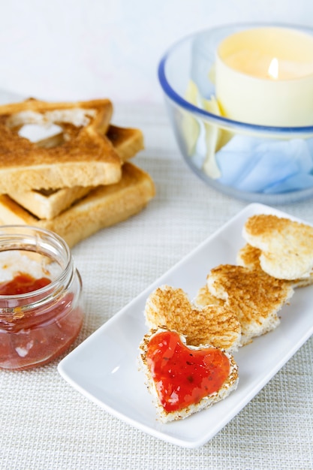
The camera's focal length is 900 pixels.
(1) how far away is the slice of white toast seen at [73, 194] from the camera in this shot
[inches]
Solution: I'd estimate 24.7 in.
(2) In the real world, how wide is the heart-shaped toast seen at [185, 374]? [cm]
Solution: 5.2 cm, roughly.
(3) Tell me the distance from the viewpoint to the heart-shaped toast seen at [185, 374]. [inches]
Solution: About 19.1 in from the camera.
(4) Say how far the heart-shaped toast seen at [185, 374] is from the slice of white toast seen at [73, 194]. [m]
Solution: They're about 0.192 m apart.
